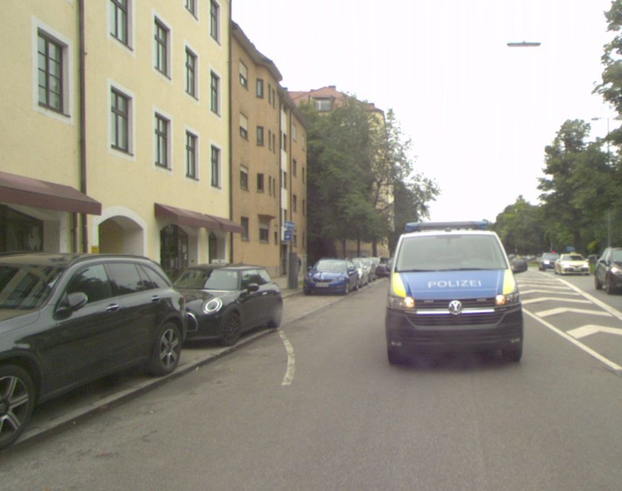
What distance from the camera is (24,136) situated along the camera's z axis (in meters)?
13.9

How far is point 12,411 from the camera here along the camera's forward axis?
5.15 metres

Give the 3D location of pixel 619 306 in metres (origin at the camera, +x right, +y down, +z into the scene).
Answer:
(8.93, 1.75, 14.14)

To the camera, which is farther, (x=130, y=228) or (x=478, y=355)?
(x=130, y=228)

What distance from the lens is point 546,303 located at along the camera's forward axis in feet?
52.7

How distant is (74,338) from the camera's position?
5969 mm

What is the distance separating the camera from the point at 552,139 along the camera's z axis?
55751 millimetres

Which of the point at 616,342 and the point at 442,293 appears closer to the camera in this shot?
the point at 442,293

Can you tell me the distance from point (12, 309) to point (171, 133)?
50.2 ft

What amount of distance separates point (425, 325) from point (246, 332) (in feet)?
15.3

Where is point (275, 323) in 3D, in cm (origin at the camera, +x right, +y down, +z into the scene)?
(-62, 171, 1215)

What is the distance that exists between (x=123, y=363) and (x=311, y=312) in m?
9.82

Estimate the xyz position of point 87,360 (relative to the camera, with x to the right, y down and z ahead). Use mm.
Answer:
(-2201, 1196, 6101)

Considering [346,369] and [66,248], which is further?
[66,248]

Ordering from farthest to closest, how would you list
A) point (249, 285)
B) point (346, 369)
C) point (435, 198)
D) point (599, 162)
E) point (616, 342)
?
point (435, 198) > point (599, 162) > point (249, 285) > point (616, 342) > point (346, 369)

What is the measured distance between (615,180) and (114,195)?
3023 cm

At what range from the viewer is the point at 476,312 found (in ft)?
22.2

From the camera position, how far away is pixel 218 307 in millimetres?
9777

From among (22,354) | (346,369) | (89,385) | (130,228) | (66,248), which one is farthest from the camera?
(130,228)

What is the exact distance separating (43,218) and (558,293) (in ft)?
54.0

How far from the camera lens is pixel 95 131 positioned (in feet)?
54.7

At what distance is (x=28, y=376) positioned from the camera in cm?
527

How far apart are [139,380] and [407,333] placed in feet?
11.2
